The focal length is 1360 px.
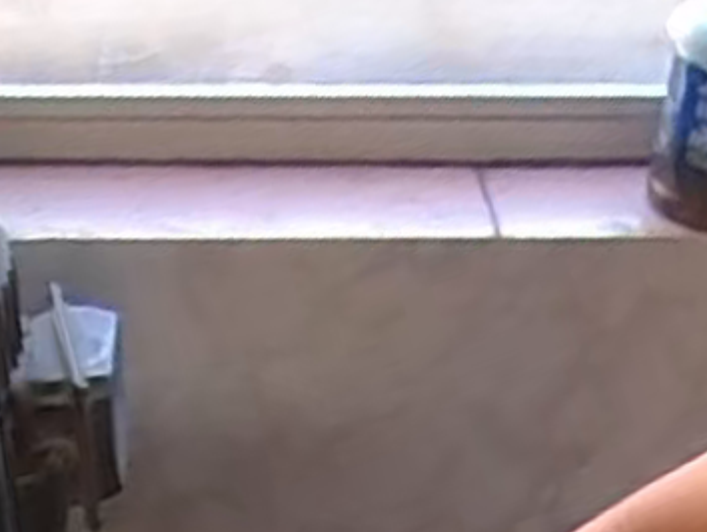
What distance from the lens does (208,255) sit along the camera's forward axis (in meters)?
0.971

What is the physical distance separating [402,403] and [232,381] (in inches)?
5.19

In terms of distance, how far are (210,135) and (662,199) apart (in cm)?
34.0

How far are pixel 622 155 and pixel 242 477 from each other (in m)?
0.384

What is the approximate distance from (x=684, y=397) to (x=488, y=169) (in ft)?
0.747

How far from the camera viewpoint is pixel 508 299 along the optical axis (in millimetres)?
999

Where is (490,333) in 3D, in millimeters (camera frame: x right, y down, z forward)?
(101, 50, 1012)

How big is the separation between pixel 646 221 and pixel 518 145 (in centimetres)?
11.2

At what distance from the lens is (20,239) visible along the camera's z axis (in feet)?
3.132

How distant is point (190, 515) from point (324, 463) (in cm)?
12.1

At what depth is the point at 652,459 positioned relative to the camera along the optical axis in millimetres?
1067

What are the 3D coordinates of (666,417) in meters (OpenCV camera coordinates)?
(0.238, 0.116, 1.052)

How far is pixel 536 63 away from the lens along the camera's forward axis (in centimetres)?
107.4

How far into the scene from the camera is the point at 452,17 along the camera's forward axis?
1.118 m

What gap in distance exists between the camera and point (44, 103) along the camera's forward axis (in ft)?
3.362

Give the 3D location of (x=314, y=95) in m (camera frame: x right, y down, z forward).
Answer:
(-0.030, -0.130, 1.051)

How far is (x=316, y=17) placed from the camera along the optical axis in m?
1.066

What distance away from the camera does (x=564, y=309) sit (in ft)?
3.304
